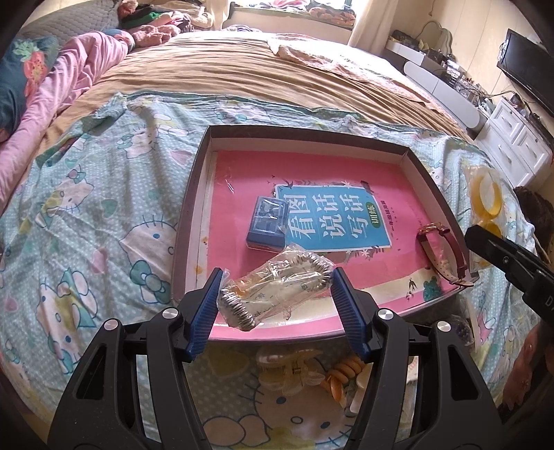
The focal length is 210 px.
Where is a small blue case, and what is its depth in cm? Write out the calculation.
Position in the image: (270, 217)
Endpoints: (264, 249), (273, 197)
Apparent size = √((273 - 264)² + (249 - 197)²) = 53 px
Physical size ≈ 4.6 cm
Depth = focal length · physical size / apparent size = 210 · 4.6 / 53 = 18.2 cm
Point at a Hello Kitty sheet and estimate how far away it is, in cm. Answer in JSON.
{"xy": [112, 236], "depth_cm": 16.8}
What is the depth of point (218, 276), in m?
0.109
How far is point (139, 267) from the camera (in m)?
0.155
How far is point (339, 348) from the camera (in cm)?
14.6
